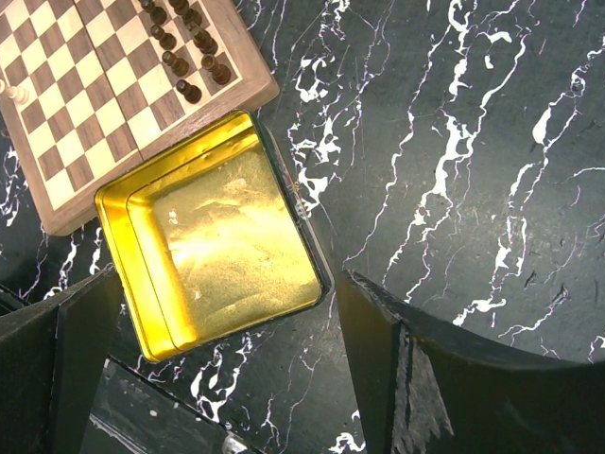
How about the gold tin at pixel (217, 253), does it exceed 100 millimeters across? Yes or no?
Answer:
Yes
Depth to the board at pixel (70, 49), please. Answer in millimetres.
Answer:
436
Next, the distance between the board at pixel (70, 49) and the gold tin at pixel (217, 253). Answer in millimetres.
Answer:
273
